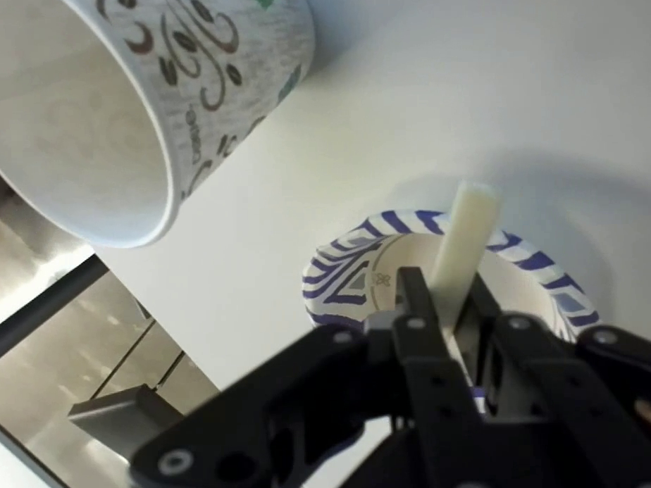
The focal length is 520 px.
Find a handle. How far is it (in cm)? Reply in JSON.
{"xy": [464, 241], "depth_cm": 14.6}
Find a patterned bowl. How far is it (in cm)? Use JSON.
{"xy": [339, 283], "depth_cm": 27.7}
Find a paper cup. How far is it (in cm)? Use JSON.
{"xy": [225, 71], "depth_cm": 16.4}
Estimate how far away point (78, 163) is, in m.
0.20
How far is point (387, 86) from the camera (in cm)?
22.6
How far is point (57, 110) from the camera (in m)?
0.19
